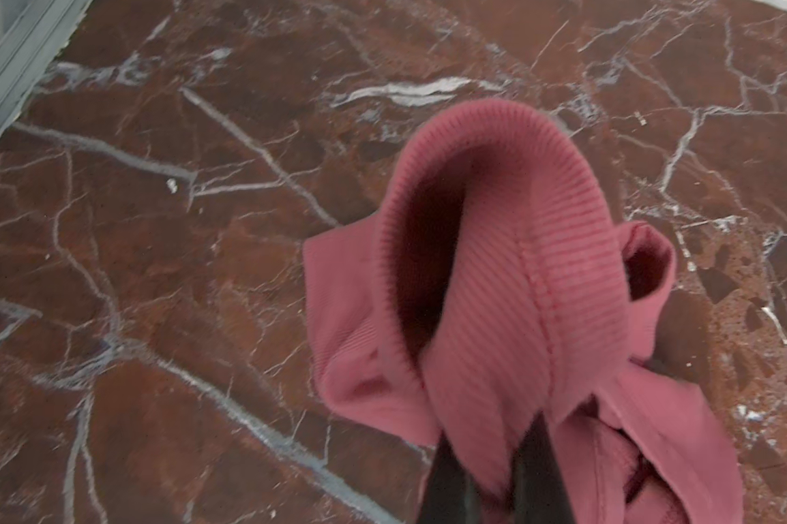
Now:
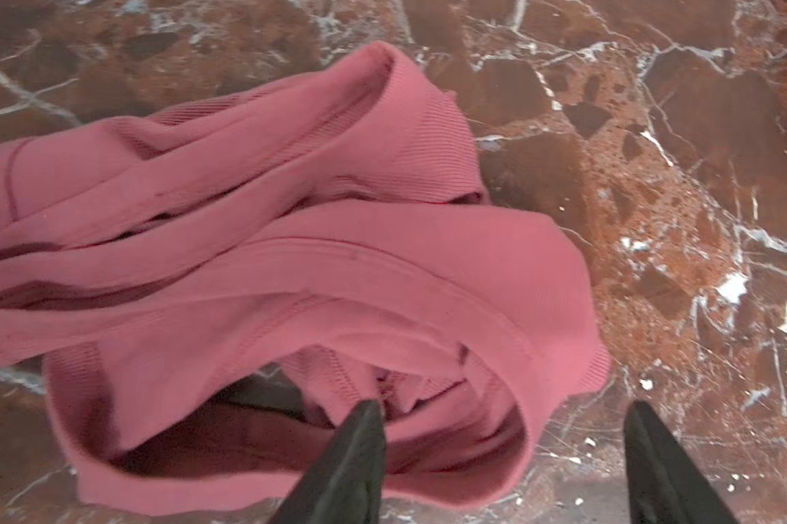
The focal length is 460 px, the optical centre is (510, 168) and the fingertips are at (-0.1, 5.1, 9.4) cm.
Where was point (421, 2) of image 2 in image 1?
[589, 152]
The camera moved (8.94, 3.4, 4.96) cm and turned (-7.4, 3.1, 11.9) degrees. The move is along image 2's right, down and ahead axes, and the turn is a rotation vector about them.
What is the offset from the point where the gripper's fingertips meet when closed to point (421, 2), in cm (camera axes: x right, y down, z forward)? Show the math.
Same point in image 1: (589, 152)
Lens distortion: small
With the camera's turn undone = (589, 152) rotated by (7.4, -3.1, -11.9) degrees = (554, 79)
Parallax in x = 554 − 421 = 133 px
Pixels from centre = 554 − 510 = 44 px
Depth = (focal length × move right − pixels from centre × move ahead) / parallax = (460 × 8.94 − 44 × 4.96) / 133 = (4112.4 − 218.24) / 133 = 3894.16 / 133 = 29.3 cm
Right of the camera ≈ -5.6 cm
Down from the camera ≈ -9.9 cm
From the fingertips = (right, down, depth) − fingertips = (-5.6, -9.9, 29.3) − (-0.1, 5.1, 9.4) = (-5.5, -15.0, 19.9) cm
Is that point where the fingertips would close? no
